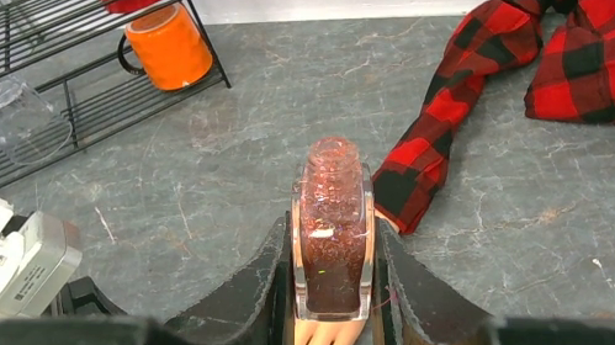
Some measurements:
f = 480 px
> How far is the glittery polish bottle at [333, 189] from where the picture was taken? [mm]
Approximately 113 millimetres.
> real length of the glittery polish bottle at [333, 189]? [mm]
Approximately 48 millimetres.
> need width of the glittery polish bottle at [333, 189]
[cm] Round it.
Approximately 2 centimetres.
